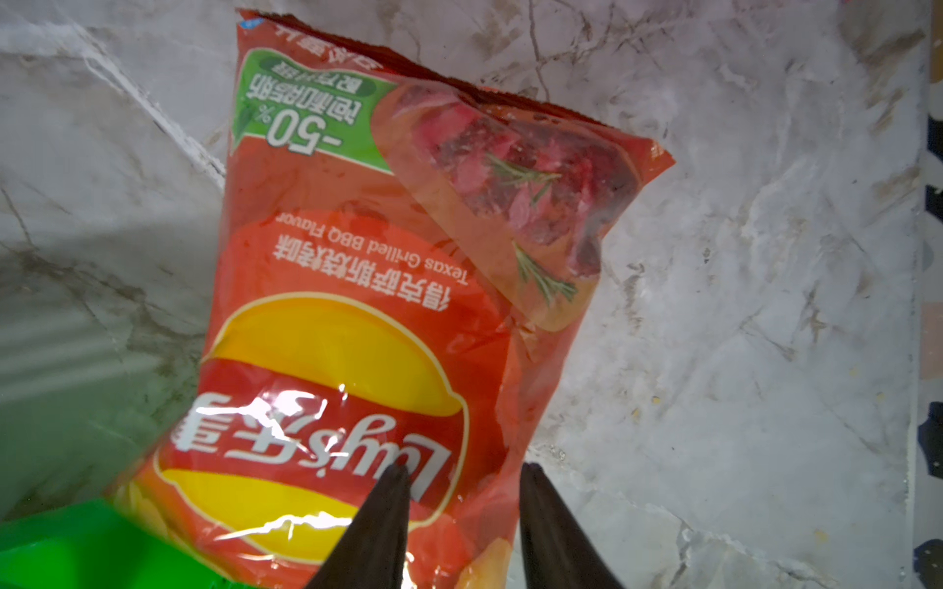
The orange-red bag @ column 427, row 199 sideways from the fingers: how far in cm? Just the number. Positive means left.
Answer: 1.1
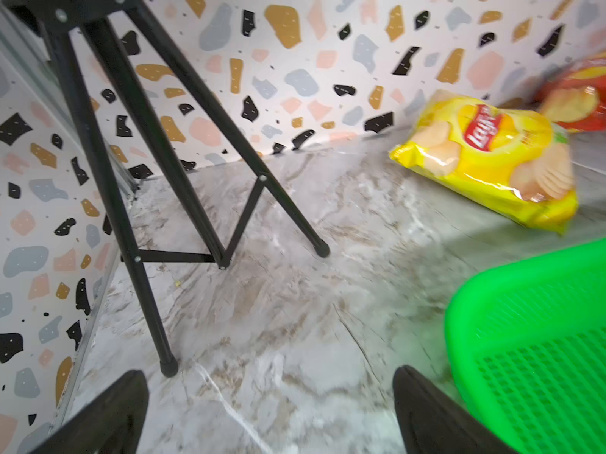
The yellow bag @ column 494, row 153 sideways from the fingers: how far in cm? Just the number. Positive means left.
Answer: -27.2
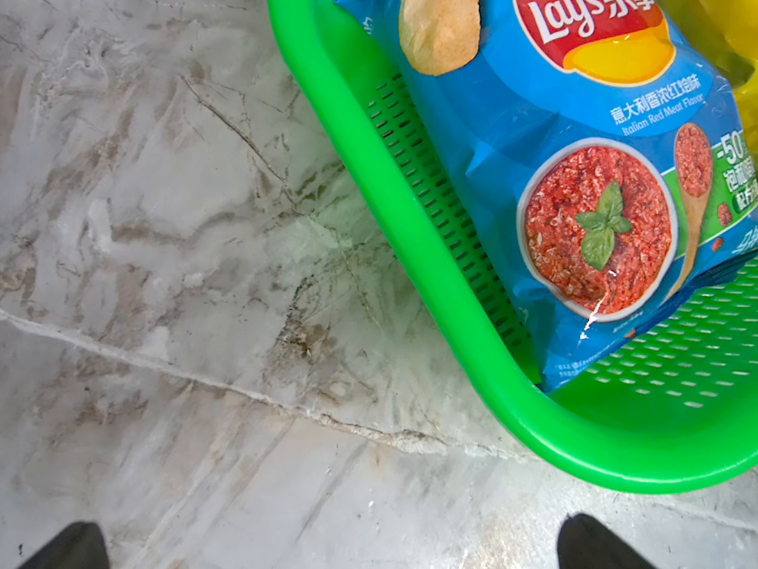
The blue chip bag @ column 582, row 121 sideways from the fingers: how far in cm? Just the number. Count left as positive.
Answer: -10.2
